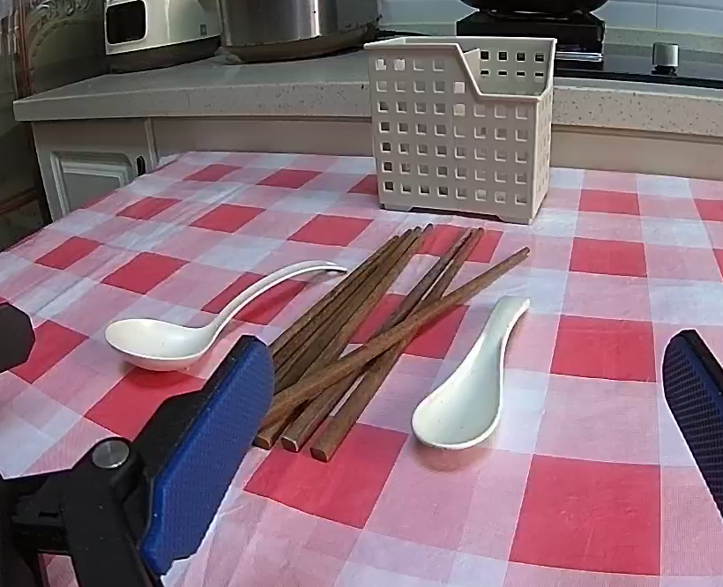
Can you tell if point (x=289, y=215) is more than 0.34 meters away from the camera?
yep
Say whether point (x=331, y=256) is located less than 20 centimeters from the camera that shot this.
nope
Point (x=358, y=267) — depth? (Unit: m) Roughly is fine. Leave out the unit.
0.39
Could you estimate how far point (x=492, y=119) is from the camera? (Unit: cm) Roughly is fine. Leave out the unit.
40
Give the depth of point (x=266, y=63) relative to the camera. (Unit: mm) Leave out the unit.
861
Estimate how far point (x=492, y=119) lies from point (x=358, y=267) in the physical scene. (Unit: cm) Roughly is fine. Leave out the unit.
16
